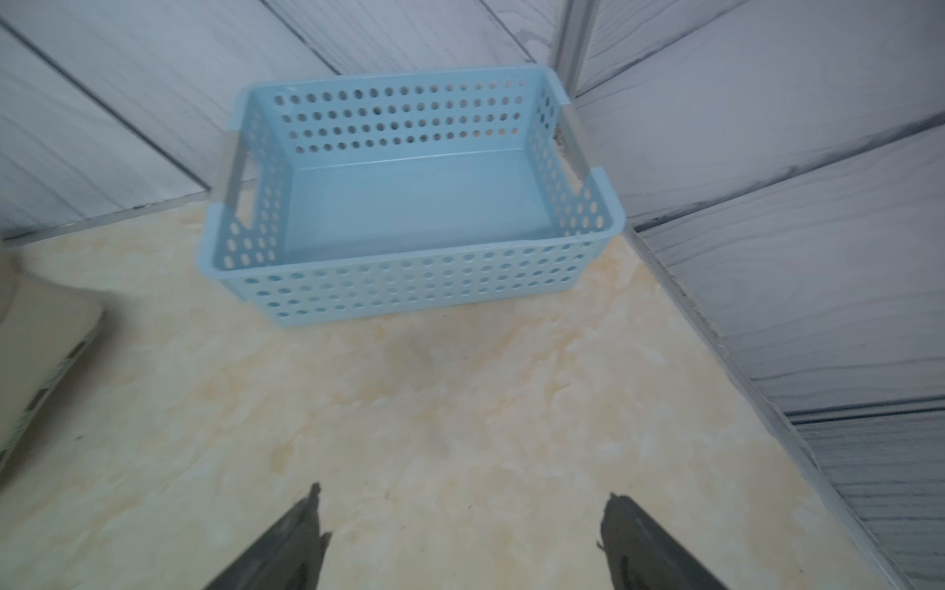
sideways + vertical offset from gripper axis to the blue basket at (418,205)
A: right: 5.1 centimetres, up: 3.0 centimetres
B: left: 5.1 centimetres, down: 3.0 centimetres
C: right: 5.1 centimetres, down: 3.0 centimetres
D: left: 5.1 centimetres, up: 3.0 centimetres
D
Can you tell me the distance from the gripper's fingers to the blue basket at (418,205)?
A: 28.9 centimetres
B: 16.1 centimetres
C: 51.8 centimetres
A
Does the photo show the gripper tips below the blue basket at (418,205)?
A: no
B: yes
B
